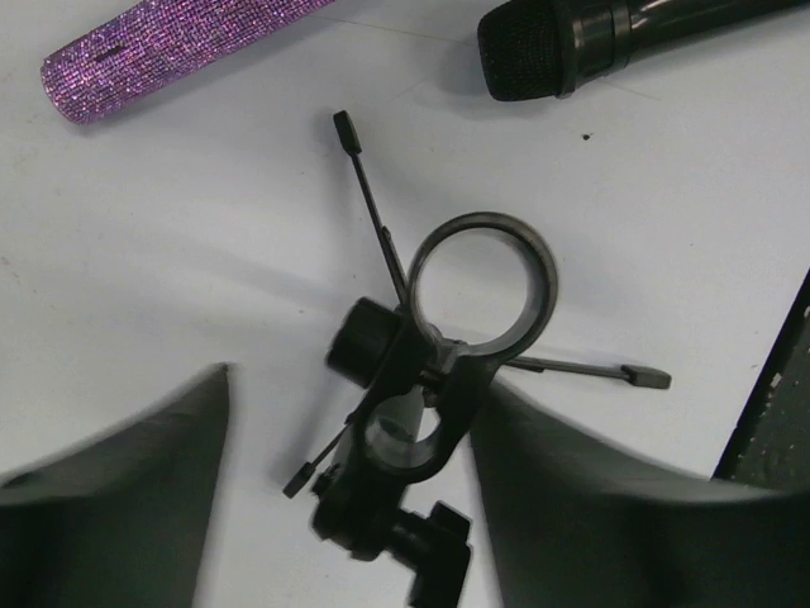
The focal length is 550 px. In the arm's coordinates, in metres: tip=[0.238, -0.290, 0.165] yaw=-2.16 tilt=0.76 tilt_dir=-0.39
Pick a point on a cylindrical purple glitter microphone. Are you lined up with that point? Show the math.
Cylindrical purple glitter microphone: at (170, 37)
Where the gripper would land if lowered vertically: (403, 304)
Offset right in the image ≈ -0.111 m
Offset up in the image ≈ 0.134 m
Image right, in the arm's axes = (cos(yaw), sin(yaw)) = (cos(-2.16), sin(-2.16)) = (-0.556, -0.831)
Image up, in the arm's axes = (-sin(yaw), cos(yaw)) = (0.831, -0.556)
Move = offset right × image right + offset up × image up = -0.111 × (-0.556, -0.831) + 0.134 × (0.831, -0.556) = (0.173, 0.018) m
New position = tip + move = (0.238, -0.290) + (0.173, 0.018) = (0.411, -0.272) m
Length of the move = √(0.173² + 0.018²) = 0.174 m
Lined up (within 0.02 m)? 0.174 ≥ 0.02, so no
